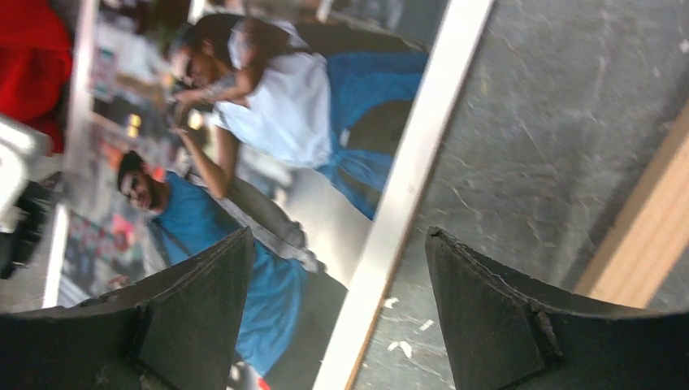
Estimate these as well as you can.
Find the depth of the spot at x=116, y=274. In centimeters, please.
28.2
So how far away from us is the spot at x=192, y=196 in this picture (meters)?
0.236
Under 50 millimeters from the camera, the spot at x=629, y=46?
no
